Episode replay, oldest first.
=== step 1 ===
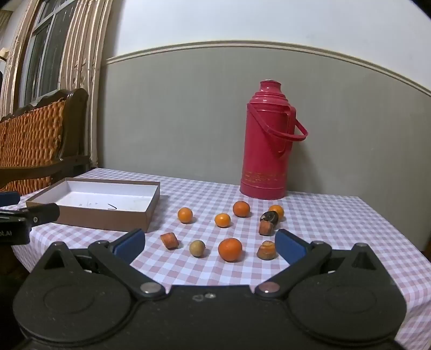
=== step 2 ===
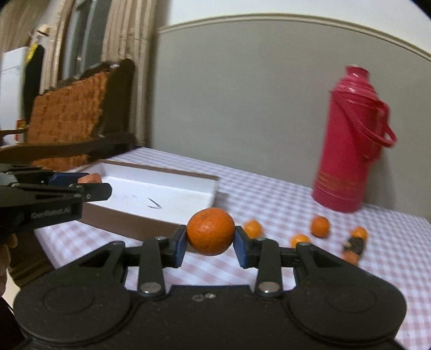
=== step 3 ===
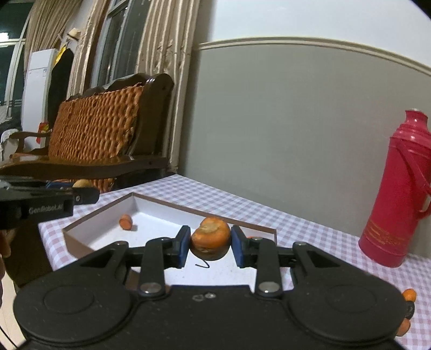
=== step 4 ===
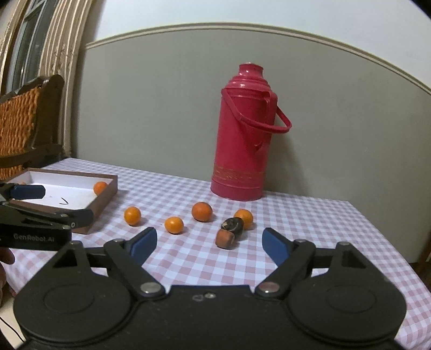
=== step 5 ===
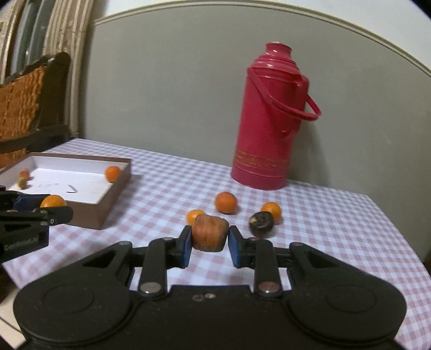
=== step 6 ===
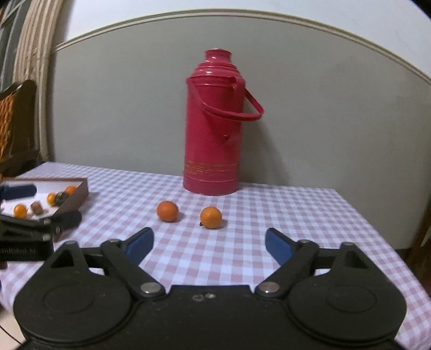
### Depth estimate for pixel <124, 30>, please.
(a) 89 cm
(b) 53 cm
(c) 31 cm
(b)

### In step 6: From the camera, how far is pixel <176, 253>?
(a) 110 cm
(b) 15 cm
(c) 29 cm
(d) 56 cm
(c)

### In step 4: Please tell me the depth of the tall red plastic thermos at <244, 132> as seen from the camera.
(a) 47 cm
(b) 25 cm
(a)

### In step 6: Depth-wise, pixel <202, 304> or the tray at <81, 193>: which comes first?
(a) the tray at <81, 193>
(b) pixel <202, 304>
(b)

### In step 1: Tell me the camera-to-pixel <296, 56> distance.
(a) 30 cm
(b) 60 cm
(b)

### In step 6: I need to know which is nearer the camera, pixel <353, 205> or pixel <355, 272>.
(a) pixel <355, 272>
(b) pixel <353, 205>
(a)

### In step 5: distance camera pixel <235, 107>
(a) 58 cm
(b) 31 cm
(a)

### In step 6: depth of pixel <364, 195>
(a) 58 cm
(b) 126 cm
(a)

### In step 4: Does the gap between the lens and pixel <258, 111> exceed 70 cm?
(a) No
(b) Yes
(a)

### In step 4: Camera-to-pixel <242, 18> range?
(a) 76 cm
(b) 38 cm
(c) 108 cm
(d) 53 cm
(d)

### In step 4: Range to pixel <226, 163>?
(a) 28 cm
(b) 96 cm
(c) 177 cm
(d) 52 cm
(d)

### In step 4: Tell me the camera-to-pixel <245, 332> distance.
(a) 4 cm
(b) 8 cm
(a)

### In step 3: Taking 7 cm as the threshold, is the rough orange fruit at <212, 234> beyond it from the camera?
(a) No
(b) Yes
(b)

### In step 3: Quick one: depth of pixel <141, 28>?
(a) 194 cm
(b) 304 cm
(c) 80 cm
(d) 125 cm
(d)

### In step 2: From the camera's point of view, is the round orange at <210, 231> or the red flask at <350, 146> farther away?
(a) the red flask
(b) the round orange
(a)

